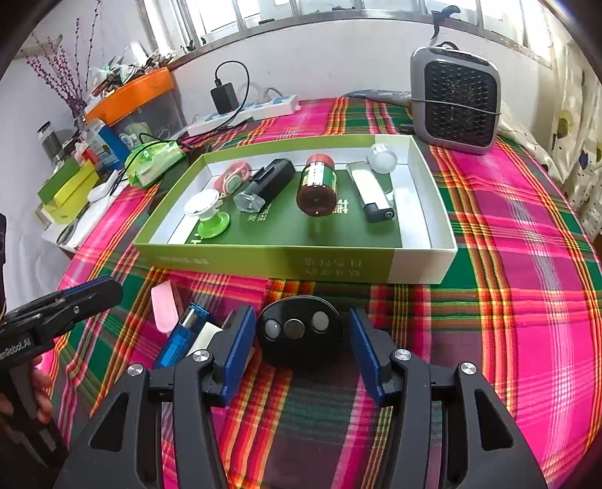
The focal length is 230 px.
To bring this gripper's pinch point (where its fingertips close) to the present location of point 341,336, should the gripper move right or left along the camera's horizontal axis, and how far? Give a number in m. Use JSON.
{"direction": "right", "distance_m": 0.019}

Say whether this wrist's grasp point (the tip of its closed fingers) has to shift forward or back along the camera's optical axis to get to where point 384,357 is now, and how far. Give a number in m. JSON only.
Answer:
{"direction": "back", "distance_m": 0.053}

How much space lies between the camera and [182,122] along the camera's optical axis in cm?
56.5

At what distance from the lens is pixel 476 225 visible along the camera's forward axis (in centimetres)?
15.1

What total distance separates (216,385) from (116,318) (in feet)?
0.580

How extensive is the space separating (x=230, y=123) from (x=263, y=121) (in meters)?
0.085

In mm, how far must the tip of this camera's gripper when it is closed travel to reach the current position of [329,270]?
32

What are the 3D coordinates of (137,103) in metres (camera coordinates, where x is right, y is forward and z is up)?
(-0.397, 0.373, 0.366)

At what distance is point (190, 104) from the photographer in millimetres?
526

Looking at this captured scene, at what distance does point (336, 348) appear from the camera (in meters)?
0.106

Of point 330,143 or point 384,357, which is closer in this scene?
point 384,357

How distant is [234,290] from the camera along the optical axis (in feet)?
0.523

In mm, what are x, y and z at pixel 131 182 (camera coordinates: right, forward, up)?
(-300, 320, 124)

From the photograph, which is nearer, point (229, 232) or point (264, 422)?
point (264, 422)

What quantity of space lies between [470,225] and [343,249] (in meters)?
0.124

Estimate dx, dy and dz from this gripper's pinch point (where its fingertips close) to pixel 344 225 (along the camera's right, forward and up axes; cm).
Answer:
(3.4, 4.8, 5.8)

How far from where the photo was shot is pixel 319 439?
0.091 meters

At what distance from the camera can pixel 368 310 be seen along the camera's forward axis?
13.2 centimetres

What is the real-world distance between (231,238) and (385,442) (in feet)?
0.608

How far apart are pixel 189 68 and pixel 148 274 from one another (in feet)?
1.984

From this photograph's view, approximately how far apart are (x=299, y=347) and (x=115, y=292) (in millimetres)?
125

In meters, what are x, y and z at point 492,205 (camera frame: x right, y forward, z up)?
(0.184, 0.160, 0.045)

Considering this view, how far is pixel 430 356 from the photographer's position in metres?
0.105

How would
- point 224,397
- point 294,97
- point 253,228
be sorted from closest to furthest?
point 224,397 → point 253,228 → point 294,97

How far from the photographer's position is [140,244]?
16.1 cm

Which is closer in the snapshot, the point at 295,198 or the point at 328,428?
the point at 328,428

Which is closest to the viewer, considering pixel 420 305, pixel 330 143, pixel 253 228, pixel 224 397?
pixel 224 397
